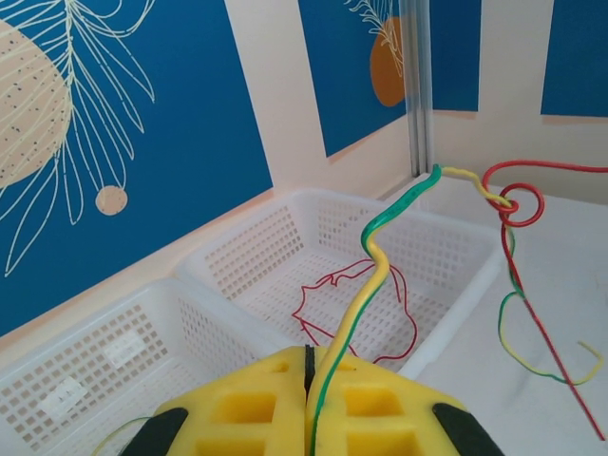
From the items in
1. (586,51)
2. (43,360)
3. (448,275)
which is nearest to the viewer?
(43,360)

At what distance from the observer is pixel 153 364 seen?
473 mm

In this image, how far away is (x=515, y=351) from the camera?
1.328 ft

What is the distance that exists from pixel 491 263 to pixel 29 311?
0.504 metres

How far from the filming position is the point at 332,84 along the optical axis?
63.2cm

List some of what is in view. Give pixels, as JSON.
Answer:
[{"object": "yellow-green cable", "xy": [380, 257]}, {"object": "red cable", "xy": [542, 203]}]

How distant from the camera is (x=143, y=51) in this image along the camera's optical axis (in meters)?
0.425

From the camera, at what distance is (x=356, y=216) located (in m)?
0.556

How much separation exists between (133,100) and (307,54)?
0.280 metres

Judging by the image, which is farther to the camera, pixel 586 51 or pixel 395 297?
pixel 586 51

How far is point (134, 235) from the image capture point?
471mm

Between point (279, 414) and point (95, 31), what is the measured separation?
0.459 metres

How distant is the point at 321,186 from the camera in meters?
0.676

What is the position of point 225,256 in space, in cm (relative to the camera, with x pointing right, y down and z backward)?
(-11.5, 4.2, -54.4)

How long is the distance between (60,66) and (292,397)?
442mm

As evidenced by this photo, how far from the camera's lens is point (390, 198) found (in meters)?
0.759

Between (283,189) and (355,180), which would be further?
(355,180)

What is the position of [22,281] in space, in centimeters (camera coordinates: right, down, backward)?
(-30.7, 5.9, -40.2)
